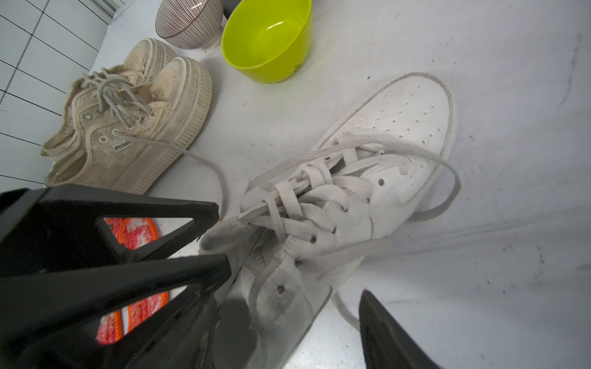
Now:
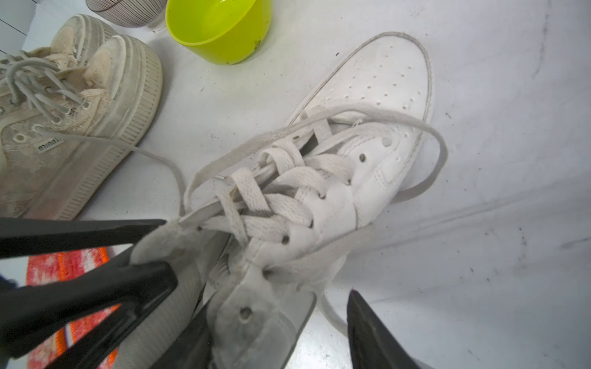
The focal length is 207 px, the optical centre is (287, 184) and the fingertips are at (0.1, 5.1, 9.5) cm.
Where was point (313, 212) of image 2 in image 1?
[336, 221]
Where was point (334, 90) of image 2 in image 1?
[363, 120]
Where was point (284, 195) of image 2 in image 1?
[315, 205]
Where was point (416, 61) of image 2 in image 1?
[439, 101]
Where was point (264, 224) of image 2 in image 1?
[298, 225]
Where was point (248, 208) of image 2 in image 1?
[287, 212]
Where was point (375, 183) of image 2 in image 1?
[391, 204]
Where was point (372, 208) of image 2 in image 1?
[387, 224]
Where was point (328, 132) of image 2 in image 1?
[354, 157]
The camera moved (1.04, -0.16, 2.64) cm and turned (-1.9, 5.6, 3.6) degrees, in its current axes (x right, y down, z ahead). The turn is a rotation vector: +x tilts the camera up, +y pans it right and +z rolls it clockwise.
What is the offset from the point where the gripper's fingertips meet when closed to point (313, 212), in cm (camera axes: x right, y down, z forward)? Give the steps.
In image 1: (336, 221)
Lens distortion: small
With the camera's turn undone = (336, 221) rotated by (1.9, -5.6, -3.6) degrees = (317, 211)
Disparity in x = 317 - 313 = 4 px, too small to triangulate
Estimated depth: about 9.7 cm
Right of the camera = (x - centre x) * depth / focal length = (313 - 287) * 9.7 / 207 = 1.2 cm
Down from the camera = (y - centre y) * depth / focal length = (212 - 184) * 9.7 / 207 = 1.3 cm
From the fingertips = (right, down, depth) - fingertips = (1.2, 1.3, 9.7) - (0.1, 5.1, 9.5) = (1.1, -3.8, 0.2) cm
Between the fingers? no
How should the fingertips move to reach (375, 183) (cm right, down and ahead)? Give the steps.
In image 1: (391, 204)
Lens distortion: small
With the camera's turn undone = (391, 204) rotated by (1.9, -5.6, -3.6) degrees = (367, 191)
Disparity in x = 367 - 375 = -8 px, too small to triangulate
Estimated depth: about 11.3 cm
Right of the camera = (x - centre x) * depth / focal length = (375 - 287) * 11.3 / 207 = 4.8 cm
Down from the camera = (y - centre y) * depth / focal length = (183 - 184) * 11.3 / 207 = -0.1 cm
From the fingertips = (right, down, depth) - fingertips = (4.8, -0.1, 11.3) - (0.1, 5.1, 9.5) = (4.7, -5.2, 1.8) cm
Between the fingers? no
